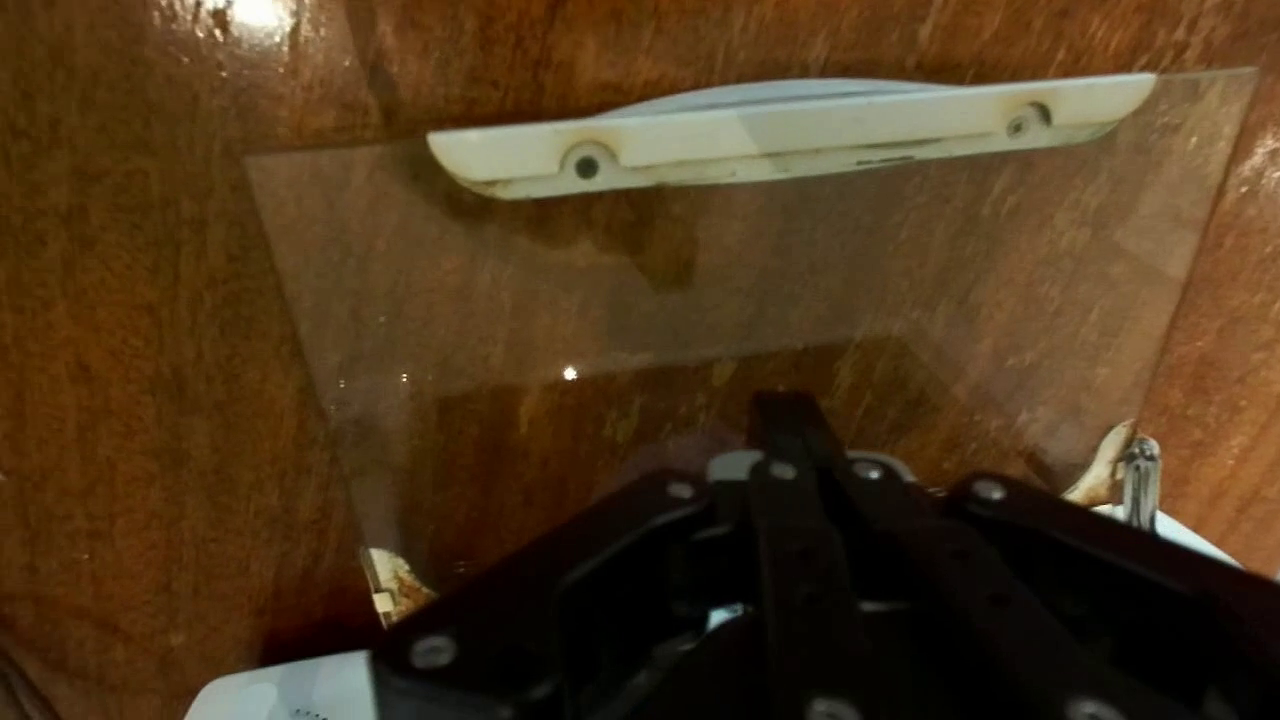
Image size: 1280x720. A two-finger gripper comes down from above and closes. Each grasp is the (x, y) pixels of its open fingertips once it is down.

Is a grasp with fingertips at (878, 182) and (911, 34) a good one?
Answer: Yes

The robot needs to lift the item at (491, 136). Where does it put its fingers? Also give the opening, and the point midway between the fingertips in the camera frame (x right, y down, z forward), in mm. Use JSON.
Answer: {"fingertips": [[775, 205], [781, 48]], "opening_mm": 44, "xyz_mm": [39, -67, 213]}

